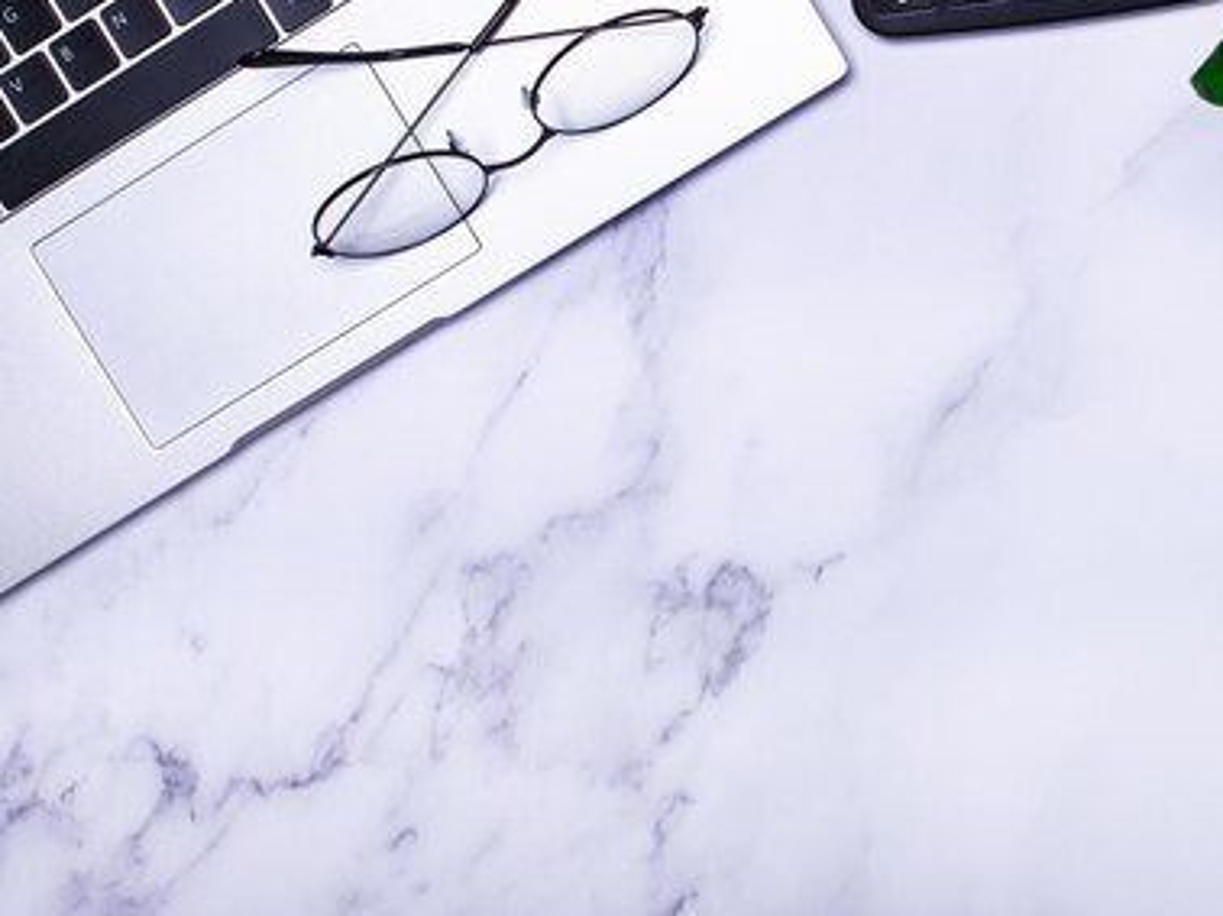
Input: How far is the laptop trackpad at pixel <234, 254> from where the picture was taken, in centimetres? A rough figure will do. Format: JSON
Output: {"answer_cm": 109}
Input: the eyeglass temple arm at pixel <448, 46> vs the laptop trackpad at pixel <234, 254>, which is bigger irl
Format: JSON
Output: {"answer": "eyeglass temple arm"}
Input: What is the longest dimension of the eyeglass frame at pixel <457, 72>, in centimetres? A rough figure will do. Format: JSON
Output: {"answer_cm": 14}
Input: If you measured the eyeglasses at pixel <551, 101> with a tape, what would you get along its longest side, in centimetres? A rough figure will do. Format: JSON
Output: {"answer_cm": 14}
